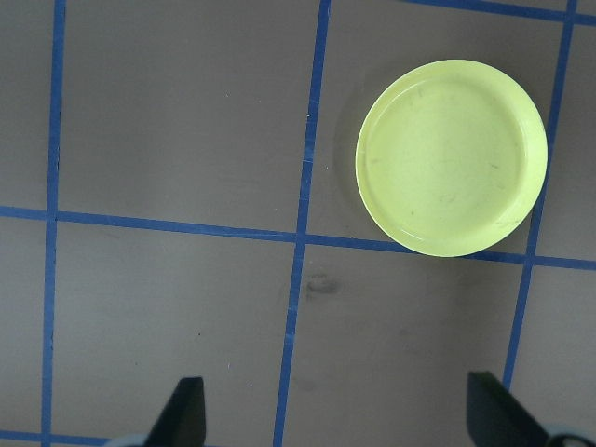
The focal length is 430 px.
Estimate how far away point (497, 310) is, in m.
0.451
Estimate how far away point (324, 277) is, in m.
0.438
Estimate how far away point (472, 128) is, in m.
0.418
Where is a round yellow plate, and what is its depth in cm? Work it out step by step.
Location: (452, 148)
Endpoints: (451, 60), (451, 255)
Apparent span = 255 − 60 = 195 px
Actual span ≈ 18.5 cm
Depth = focal length × actual span ÷ apparent span = 430 × 18.5 ÷ 195 = 40.8 cm
